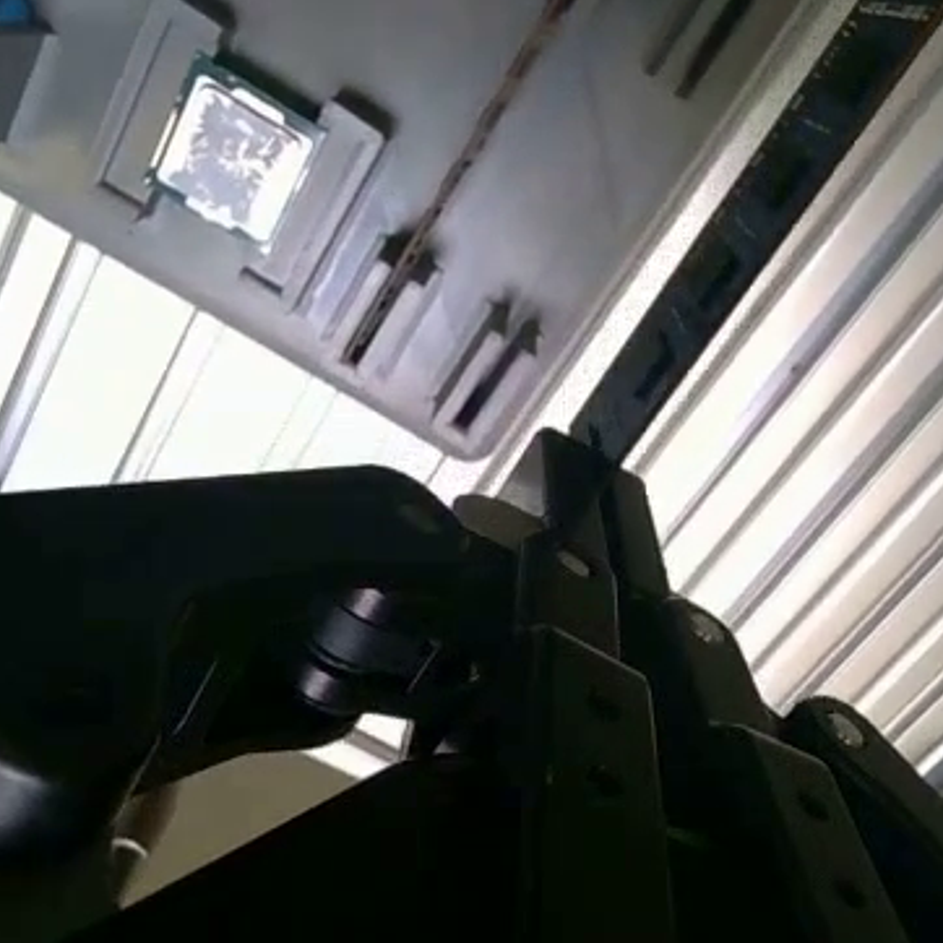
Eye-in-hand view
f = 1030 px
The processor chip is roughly 3.5 centimetres across.
